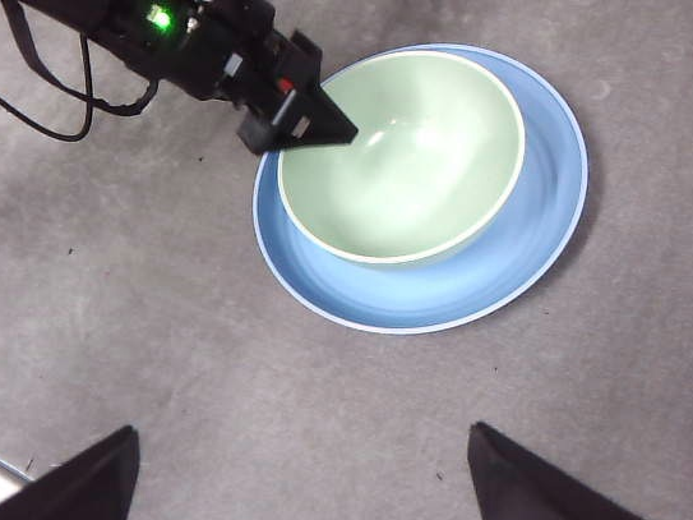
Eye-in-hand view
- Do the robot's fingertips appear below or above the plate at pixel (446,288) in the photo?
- below
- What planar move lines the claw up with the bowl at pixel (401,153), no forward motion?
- right 6.5 cm / up 2.7 cm
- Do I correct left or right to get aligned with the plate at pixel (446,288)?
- right
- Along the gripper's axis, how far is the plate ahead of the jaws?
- about 21.9 cm
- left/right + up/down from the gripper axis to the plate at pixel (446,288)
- right 8.4 cm / down 4.3 cm
